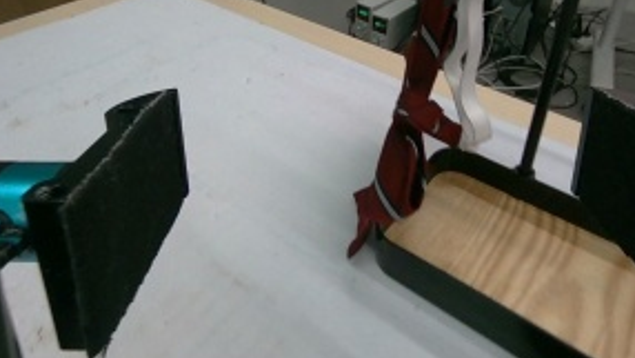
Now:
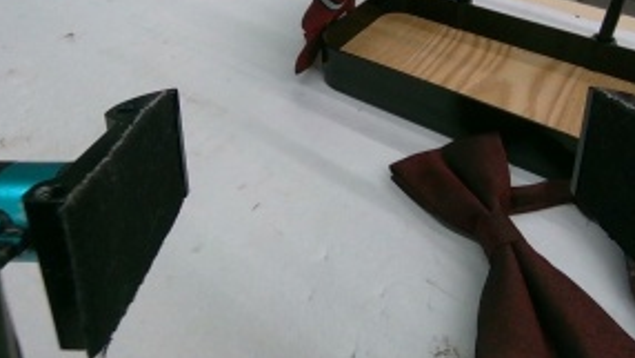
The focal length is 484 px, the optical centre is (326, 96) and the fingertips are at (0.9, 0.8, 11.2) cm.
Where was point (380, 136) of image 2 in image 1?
[440, 350]
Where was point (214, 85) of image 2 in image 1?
[261, 262]
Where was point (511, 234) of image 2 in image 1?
out of view
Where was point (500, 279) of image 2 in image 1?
out of view
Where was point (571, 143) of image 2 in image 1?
out of view
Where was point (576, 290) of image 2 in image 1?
out of view
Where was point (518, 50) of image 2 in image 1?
[586, 234]
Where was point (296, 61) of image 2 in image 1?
[349, 243]
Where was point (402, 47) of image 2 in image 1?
[460, 225]
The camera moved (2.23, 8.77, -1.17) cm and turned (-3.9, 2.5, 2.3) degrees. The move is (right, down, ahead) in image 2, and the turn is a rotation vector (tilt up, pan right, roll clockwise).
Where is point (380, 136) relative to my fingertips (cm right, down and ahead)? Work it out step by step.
Same point in image 1: (440, 350)
Lens distortion: small
Corrected for the turn = (440, 350) rotated by (3.9, -2.5, -2.3) degrees = (424, 303)
Parallax in y = 303 - 136 = 167 px
Pixels from centre = 303 - 96 = 207 px
Depth = (focal length × move down - pixels from centre × move ahead) / parallax = (484 × 8.77 - 207 × (-1.17)) / 167 = (4244.68 - (-242.19)) / 167 = 4486.87 / 167 = 26.9 cm
Right of the camera = (x - centre x) × depth / focal length = (380 - 326) × 26.9 / 484 = 3.0 cm
Down from the camera = (y - centre y) × depth / focal length = (136 - 96) × 26.9 / 484 = 2.2 cm
Offset = (right, down, depth) - fingertips = (3.0, 2.2, 26.9) - (0.9, 0.8, 11.2) = (2.1, 1.4, 15.7) cm
Between the fingers? no
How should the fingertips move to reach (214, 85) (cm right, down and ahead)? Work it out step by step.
Same point in image 1: (261, 262)
Lens distortion: small
Corrected for the turn = (261, 262) rotated by (3.9, -2.5, -2.3) degrees = (247, 230)
Parallax in y = 230 - 85 = 145 px
Pixels from centre = 230 - 96 = 134 px
Depth = (focal length × move down - pixels from centre × move ahead) / parallax = (484 × 8.77 - 134 × (-1.17)) / 145 = (4244.68 - (-156.78)) / 145 = 4401.46 / 145 = 30.4 cm
Right of the camera = (x - centre x) × depth / focal length = (214 - 326) × 30.4 / 484 = -7.0 cm
Down from the camera = (y - centre y) × depth / focal length = (85 - 96) × 30.4 / 484 = -0.7 cm
Offset = (right, down, depth) - fingertips = (-7.0, -0.7, 30.4) - (0.9, 0.8, 11.2) = (-7.9, -1.5, 19.2) cm
Between the fingers? no
